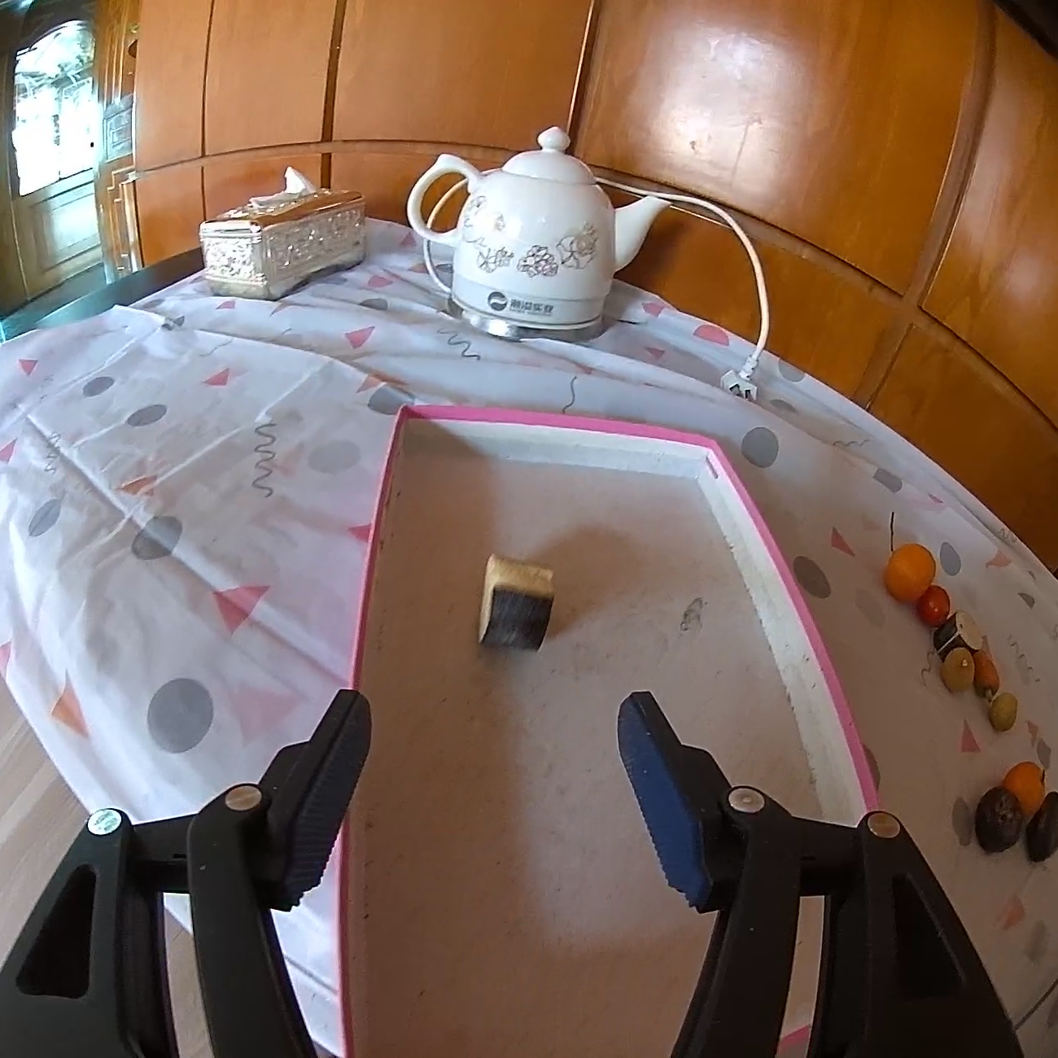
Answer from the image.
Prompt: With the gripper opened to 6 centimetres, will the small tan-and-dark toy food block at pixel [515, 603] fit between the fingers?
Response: yes

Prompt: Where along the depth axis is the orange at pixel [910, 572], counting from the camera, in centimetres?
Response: 24.9 centimetres

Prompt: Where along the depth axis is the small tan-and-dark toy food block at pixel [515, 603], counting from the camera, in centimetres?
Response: 18.0 centimetres

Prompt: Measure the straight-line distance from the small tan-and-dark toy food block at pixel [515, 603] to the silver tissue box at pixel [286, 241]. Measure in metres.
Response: 0.477 metres

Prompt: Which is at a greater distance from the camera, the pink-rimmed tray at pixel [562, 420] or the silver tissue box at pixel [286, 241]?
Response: the silver tissue box

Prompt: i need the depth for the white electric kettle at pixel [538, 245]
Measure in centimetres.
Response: 34.6 centimetres

